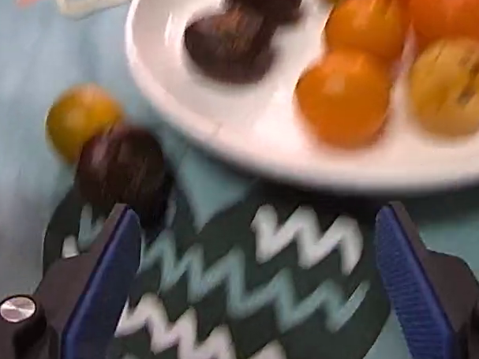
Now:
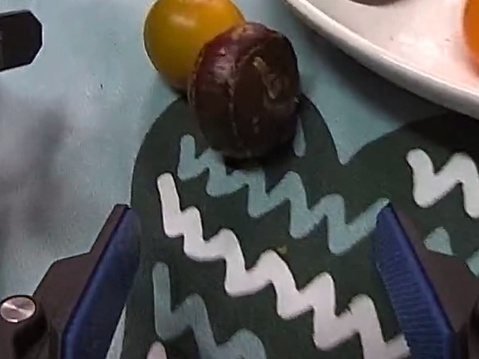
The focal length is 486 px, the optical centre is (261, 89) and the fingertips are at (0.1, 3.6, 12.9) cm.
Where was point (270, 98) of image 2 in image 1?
[135, 183]
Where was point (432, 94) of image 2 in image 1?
[263, 172]
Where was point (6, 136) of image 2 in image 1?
out of view
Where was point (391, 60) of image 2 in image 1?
[231, 146]
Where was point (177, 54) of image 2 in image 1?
[69, 147]
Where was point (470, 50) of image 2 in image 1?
[309, 124]
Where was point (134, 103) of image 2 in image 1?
[46, 185]
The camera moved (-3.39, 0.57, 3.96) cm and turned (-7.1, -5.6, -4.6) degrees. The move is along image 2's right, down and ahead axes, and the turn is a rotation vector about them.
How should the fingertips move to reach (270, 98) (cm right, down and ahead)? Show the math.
Match in image 1: (135, 183)
Lens distortion: small
With the camera's turn undone = (135, 183) rotated by (7.1, 5.6, 4.6) degrees = (182, 112)
Disparity in x = 182 - 270 = -88 px
Pixels from centre = 182 - 261 = -79 px
Depth = (focal length * move right - pixels from centre * move ahead) / disparity = (486 * (-3.39) - (-79) * 3.96) / (-88) = (-1647.54 - (-312.84)) / (-88) = -1334.7 / (-88) = 15.2 cm
Right of the camera = (x - centre x) * depth / focal length = (270 - 261) * 15.2 / 486 = 0.3 cm
Down from the camera = (y - centre y) * depth / focal length = (98 - 89) * 15.2 / 486 = 0.3 cm
Offset = (right, down, depth) - fingertips = (0.3, 0.3, 15.2) - (0.1, 3.6, 12.9) = (0.2, -3.3, 2.3) cm
Between the fingers? no
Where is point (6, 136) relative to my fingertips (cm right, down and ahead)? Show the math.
Match in image 1: out of view, so can't triangulate
Estimated depth: about 18.1 cm
Right of the camera: about -10.5 cm
Down from the camera: about 1.9 cm
Offset = (right, down, depth) - fingertips = (-10.5, 1.9, 18.1) - (0.1, 3.6, 12.9) = (-10.6, -1.7, 5.2) cm
Between the fingers? no
